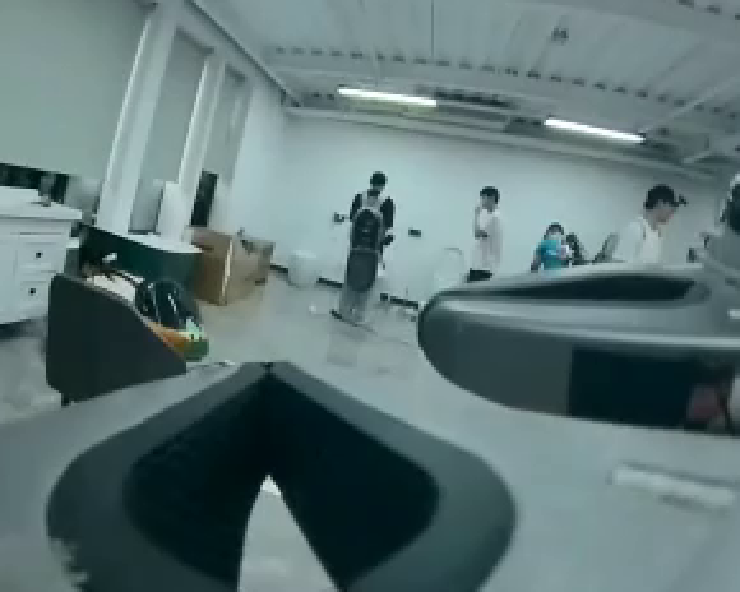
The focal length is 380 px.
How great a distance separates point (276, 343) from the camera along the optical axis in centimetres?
303.2

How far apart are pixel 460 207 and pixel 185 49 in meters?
3.694

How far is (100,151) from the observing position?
2322 mm

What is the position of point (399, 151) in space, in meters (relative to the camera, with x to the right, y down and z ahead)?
(0.430, -1.798, 4.777)

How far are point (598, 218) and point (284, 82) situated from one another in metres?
4.278

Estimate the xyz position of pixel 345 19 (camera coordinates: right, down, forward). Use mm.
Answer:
(-96, -2426, 2869)

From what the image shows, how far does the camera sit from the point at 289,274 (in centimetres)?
507.9

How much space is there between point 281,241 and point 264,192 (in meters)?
0.700

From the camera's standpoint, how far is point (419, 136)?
4.716m

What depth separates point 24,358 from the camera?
1.520 meters

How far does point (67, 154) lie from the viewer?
201.5cm

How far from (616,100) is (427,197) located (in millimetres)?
2397

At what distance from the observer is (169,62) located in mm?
2650

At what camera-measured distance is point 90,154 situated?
2221 millimetres

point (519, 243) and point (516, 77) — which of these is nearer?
point (516, 77)

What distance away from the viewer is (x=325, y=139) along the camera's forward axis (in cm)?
483.1

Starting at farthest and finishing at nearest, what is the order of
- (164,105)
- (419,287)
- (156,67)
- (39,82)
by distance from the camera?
(419,287), (164,105), (156,67), (39,82)

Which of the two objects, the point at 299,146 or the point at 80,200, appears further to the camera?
the point at 299,146

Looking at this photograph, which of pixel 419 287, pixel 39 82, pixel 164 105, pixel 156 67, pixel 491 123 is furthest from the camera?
pixel 419 287

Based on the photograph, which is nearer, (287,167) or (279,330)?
(279,330)

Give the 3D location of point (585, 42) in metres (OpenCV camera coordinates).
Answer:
(1.915, -1.895, 2.676)

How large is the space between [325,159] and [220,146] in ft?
4.850

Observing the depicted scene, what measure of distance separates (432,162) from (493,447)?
12.408ft
